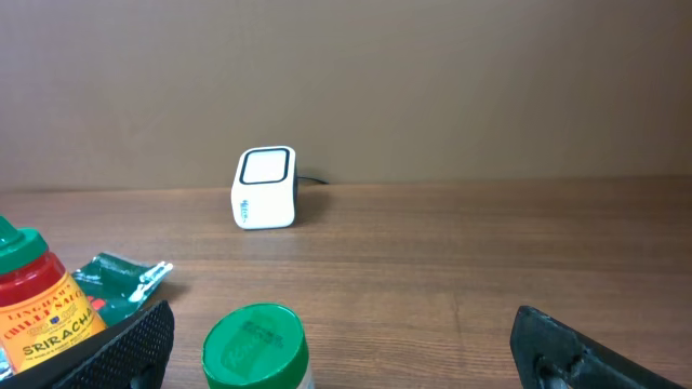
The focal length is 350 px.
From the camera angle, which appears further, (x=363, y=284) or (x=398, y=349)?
(x=363, y=284)

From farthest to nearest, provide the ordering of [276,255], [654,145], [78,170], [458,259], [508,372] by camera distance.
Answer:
[78,170] > [654,145] > [276,255] > [458,259] > [508,372]

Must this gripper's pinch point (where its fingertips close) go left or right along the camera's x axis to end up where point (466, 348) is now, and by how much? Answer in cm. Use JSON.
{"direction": "right", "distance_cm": 10.8}

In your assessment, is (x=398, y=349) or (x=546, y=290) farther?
(x=546, y=290)

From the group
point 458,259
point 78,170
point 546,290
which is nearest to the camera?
point 546,290

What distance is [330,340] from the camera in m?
0.322

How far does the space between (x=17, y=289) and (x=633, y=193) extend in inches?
28.44

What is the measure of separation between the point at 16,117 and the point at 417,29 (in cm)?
73.8

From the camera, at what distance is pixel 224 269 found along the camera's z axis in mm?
433

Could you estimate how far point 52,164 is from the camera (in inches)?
27.10

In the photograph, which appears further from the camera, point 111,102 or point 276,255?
point 111,102

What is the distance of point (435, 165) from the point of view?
0.614 metres

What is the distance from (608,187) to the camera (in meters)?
0.557

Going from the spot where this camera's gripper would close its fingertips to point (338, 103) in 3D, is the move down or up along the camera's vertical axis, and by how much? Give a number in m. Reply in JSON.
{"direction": "up", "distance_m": 0.185}

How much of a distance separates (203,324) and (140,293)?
8.5 cm

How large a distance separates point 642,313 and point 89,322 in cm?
47.4

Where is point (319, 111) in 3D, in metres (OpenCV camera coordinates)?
(-0.039, -0.138, 0.589)

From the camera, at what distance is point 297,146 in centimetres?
62.2

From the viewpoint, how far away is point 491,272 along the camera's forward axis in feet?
1.282

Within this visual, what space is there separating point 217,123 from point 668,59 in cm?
70.3

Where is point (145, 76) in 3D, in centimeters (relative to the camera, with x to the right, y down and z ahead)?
(-33.4, -19.9, 58.9)

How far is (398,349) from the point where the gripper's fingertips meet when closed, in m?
0.242

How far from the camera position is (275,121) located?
1.984 feet

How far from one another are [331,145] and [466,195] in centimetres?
24.2

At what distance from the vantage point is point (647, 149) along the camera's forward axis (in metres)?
0.564

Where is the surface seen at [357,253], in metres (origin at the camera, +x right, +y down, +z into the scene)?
(0.019, 0.075, 0.444)

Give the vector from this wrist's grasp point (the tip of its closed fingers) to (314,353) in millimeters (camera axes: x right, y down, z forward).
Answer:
(-25, 107, 215)
